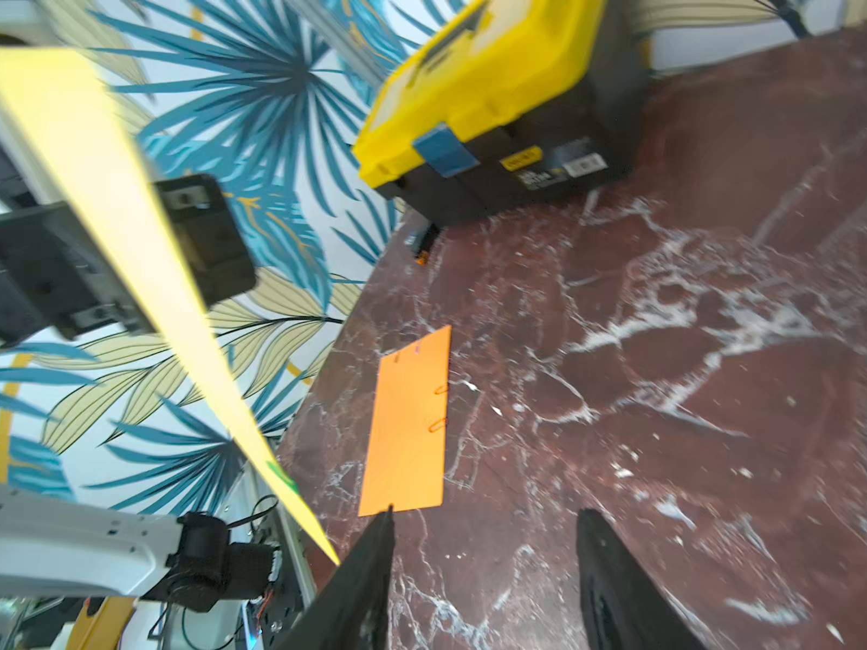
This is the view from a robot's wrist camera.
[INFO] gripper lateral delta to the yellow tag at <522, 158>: Right: 4.1 centimeters
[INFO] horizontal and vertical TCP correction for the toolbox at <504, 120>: Right: 1.8 centimeters, up: 9.1 centimeters
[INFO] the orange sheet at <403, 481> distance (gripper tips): 37.9 centimeters
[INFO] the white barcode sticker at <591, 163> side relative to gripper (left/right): Right
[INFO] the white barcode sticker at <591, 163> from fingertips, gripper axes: Right: 11.2 centimeters, up: 5.3 centimeters, forward: 35.4 centimeters
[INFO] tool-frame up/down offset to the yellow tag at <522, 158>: Up: 5.6 centimeters
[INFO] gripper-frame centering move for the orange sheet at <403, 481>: Left: 9.8 centimeters, down: 26.9 centimeters
